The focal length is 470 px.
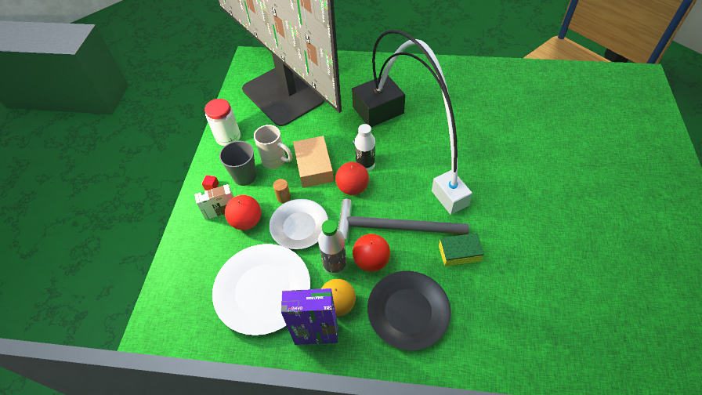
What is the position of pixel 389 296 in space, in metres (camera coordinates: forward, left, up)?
(1.016, -0.084, -0.214)

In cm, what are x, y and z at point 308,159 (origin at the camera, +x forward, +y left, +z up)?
(119.1, 10.8, 9.6)

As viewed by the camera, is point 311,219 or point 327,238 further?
point 311,219

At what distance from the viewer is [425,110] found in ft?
4.390

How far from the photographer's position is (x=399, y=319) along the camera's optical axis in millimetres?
987

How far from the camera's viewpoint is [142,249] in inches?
81.91

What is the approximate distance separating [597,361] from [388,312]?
419 mm

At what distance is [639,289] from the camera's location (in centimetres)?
100.8

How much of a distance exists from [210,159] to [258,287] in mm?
413

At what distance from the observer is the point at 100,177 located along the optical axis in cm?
232.6

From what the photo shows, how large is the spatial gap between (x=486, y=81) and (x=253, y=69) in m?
0.712

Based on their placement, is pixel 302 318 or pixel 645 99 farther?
pixel 645 99

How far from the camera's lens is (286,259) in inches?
42.06

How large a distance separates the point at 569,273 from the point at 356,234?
48.0 cm

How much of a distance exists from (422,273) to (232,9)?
91.1 centimetres

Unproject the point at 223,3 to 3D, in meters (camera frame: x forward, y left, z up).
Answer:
(1.369, 0.370, 0.563)

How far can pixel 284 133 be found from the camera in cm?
130.9

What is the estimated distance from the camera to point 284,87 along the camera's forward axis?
136.9cm

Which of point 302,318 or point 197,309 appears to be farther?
point 197,309

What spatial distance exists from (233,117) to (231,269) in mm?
413

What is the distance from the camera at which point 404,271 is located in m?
1.035

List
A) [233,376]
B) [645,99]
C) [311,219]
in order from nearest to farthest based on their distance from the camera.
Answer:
[233,376], [311,219], [645,99]

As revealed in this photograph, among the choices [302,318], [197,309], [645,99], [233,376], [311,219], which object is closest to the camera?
[233,376]
